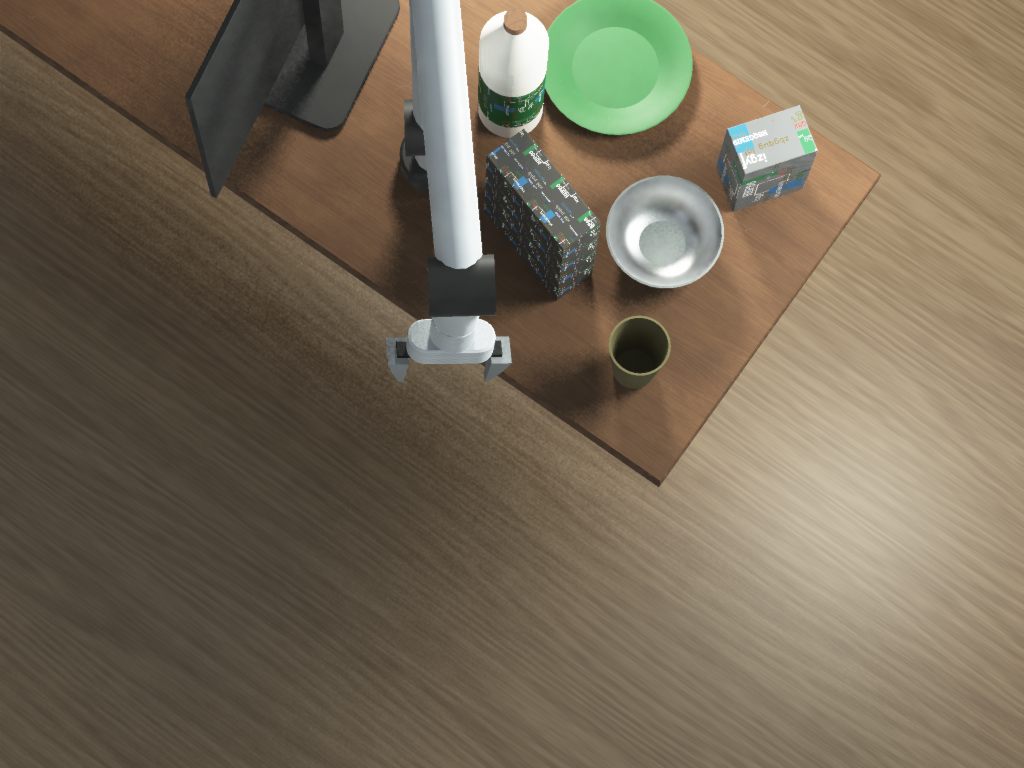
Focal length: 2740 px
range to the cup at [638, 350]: 11.8 ft
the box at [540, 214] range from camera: 11.2 ft
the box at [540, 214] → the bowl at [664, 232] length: 0.9 ft
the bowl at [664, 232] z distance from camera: 12.0 ft
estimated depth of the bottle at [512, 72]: 11.3 ft
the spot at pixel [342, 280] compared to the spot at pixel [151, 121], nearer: The spot at pixel [151, 121]
